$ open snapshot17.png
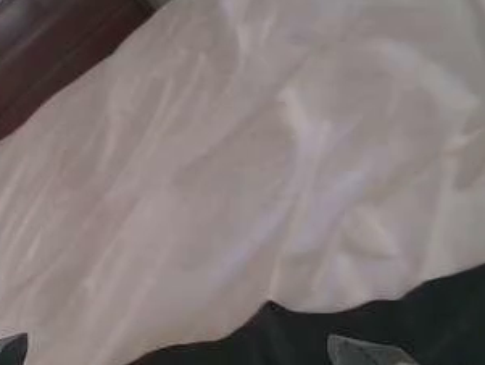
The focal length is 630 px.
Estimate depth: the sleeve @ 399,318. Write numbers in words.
Forty-one centimetres
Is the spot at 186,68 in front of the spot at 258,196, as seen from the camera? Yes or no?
No
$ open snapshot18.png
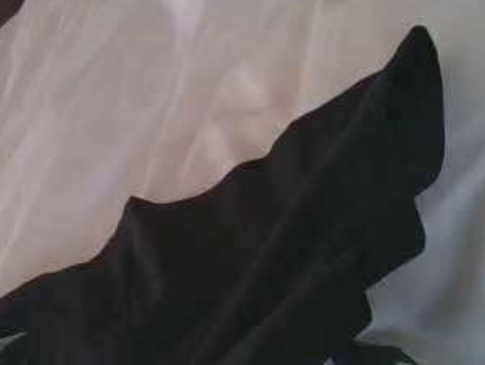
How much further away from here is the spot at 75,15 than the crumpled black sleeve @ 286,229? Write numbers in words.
Fifty-eight centimetres
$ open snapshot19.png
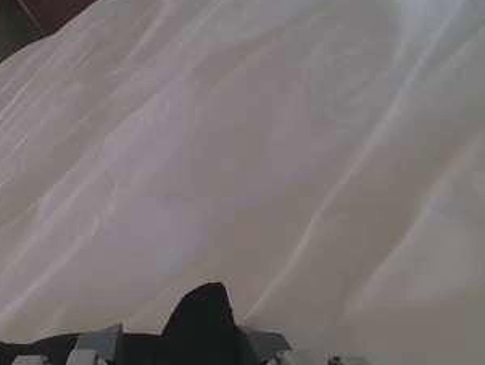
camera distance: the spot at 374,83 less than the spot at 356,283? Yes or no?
No
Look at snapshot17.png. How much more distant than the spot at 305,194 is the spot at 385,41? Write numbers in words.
Nine centimetres
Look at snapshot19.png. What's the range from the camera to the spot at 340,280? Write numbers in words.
Twenty-four centimetres
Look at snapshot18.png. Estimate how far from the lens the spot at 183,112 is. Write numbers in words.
Forty-four centimetres
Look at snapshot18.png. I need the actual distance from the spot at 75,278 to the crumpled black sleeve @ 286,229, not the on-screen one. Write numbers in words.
Nineteen centimetres
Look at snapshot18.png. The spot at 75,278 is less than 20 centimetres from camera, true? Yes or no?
No
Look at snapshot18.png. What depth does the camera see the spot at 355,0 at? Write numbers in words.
Thirty-one centimetres
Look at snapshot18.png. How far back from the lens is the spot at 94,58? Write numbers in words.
Sixty-two centimetres
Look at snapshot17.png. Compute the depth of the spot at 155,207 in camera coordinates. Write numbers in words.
Seventy-two centimetres
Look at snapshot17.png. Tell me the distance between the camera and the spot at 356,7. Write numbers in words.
Seventy-nine centimetres
